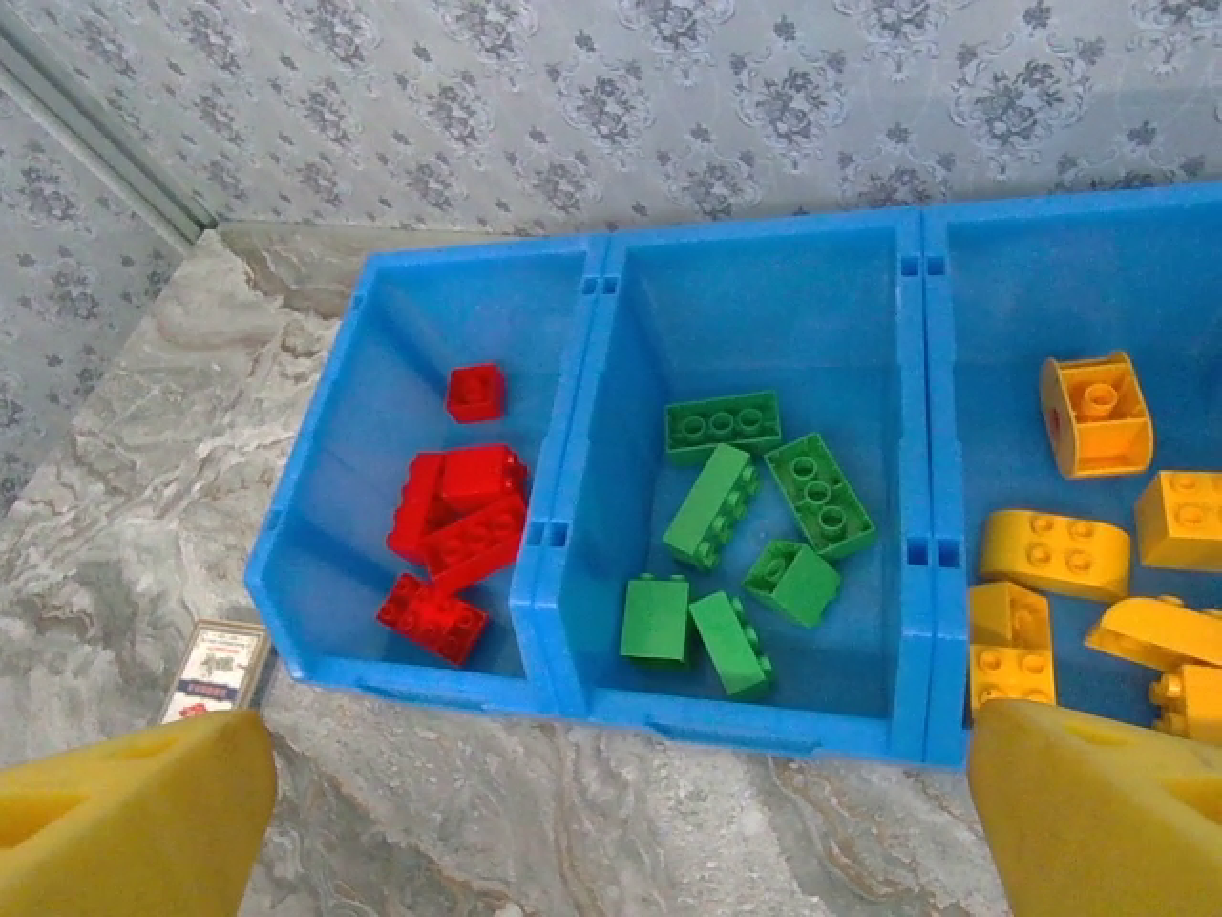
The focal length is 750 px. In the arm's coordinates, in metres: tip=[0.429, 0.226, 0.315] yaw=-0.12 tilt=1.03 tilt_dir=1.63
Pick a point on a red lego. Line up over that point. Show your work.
Red lego: pixel (478, 386)
Going straight down, the gripper lands at: (804, 872)
Offset right in the image ≈ -0.166 m
Offset up in the image ≈ 0.281 m
Image right, in the arm's axes = (cos(yaw), sin(yaw)) = (cos(-0.12), sin(-0.12)) = (0.993, -0.120)
Image up, in the arm's axes = (-sin(yaw), cos(yaw)) = (0.120, 0.993)
Move = offset right · image right + offset up · image up = -0.166 · (0.993, -0.120) + 0.281 · (0.120, 0.993) = (-0.131, 0.299) m
Goal = tip + move = (0.429, 0.226) + (-0.131, 0.299) = (0.298, 0.525) m
Length of the move = √((-0.131)² + 0.299²) = 0.326 m
Lined up before moving (within 0.02 m)? 0.326 ≥ 0.02, so no
